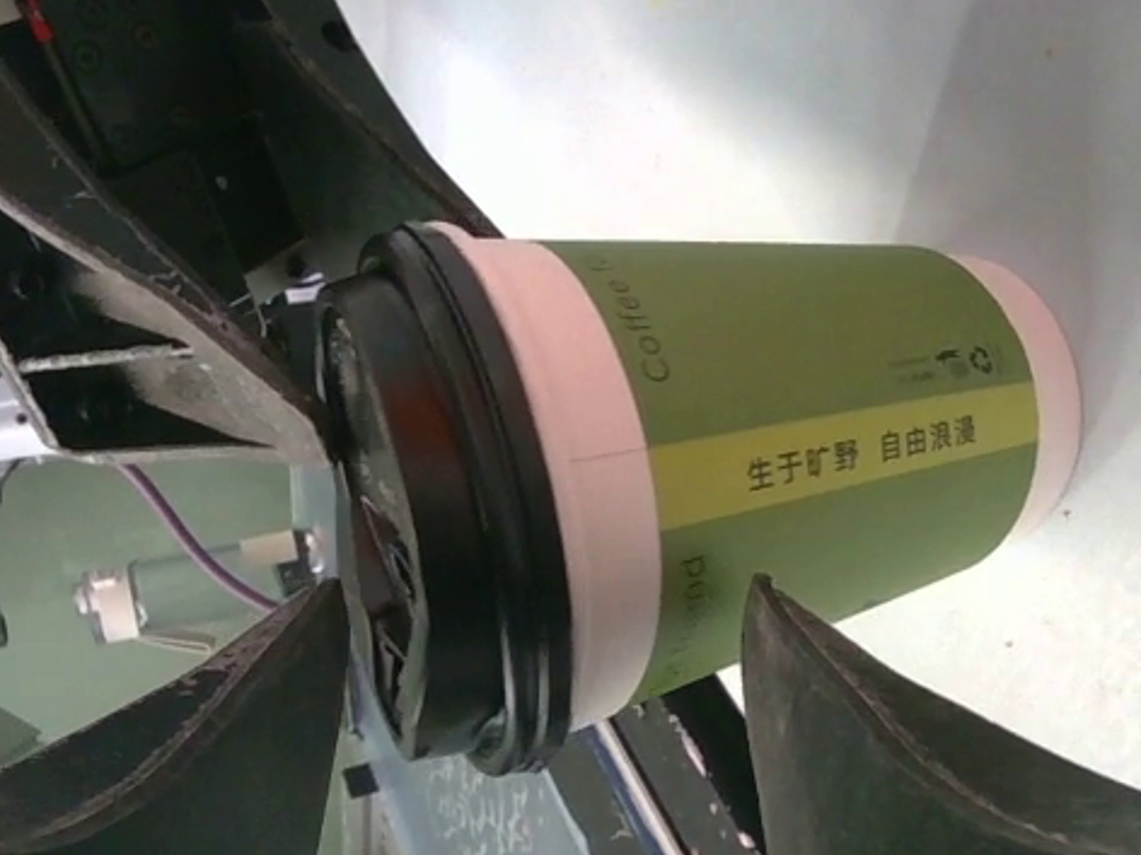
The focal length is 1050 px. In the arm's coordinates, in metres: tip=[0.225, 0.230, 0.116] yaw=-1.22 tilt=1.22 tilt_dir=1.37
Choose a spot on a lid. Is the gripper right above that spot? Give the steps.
Lid: pixel (450, 532)
Spot straight below the gripper: (541, 601)
Offset right in the image ≈ 0.001 m
Offset up in the image ≈ 0.014 m
Image right, in the arm's axes = (cos(yaw), sin(yaw)) = (cos(-1.22), sin(-1.22)) = (0.344, -0.939)
Image up, in the arm's axes = (-sin(yaw), cos(yaw)) = (0.939, 0.344)
Move = offset right · image right + offset up · image up = 0.001 · (0.344, -0.939) + 0.014 · (0.939, 0.344) = (0.013, 0.004) m
Target = tip + move = (0.225, 0.230) + (0.013, 0.004) = (0.238, 0.234) m
Distance to move = √(0.013² + 0.004²) = 0.014 m
Lined up (within 0.02 m)? 0.014 < 0.02, so yes
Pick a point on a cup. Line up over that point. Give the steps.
Cup: pixel (801, 472)
Spot straight below the gripper: (541, 601)
Offset right in the image ≈ 0.003 m
Offset up in the image ≈ 0.015 m
Image right, in the arm's axes = (cos(yaw), sin(yaw)) = (cos(-1.22), sin(-1.22)) = (0.344, -0.939)
Image up, in the arm's axes = (-sin(yaw), cos(yaw)) = (0.939, 0.344)
Move = offset right · image right + offset up · image up = 0.003 · (0.344, -0.939) + 0.015 · (0.939, 0.344) = (0.015, 0.002) m
Target = tip + move = (0.225, 0.230) + (0.015, 0.002) = (0.240, 0.232) m
Distance to move = √(0.015² + 0.002²) = 0.015 m
Lined up before moving (within 0.02 m)? 0.015 < 0.02, so yes
